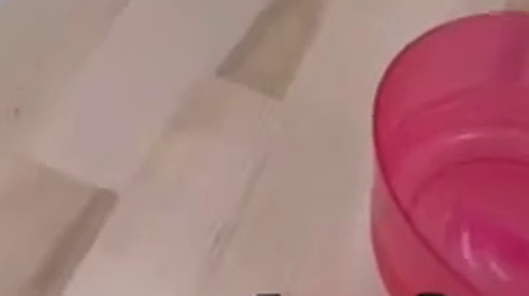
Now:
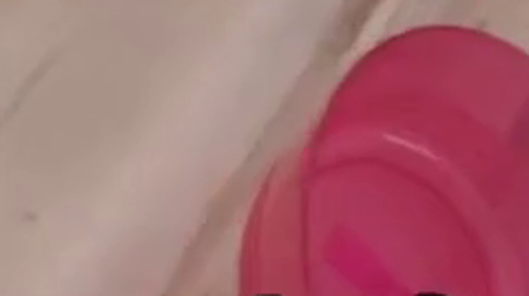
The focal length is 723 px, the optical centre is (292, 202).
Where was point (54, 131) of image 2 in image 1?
[283, 217]
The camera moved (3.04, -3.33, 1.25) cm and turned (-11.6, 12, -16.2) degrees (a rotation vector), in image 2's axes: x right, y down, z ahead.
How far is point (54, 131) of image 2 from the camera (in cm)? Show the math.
Match in image 1: (283, 217)
Lens distortion: small
Corrected for the turn = (283, 217) rotated by (11.6, -12, 16.2) degrees = (146, 44)
Parallax in x = 146 - 54 = 92 px
Pixels from centre = 146 - 292 = -146 px
Depth = (focal length * move right - pixels from centre * move ahead) / parallax = (723 * 3.04 - (-146) * 1.25) / 92 = (2197.92 - (-182.5)) / 92 = 2380.42 / 92 = 25.9 cm
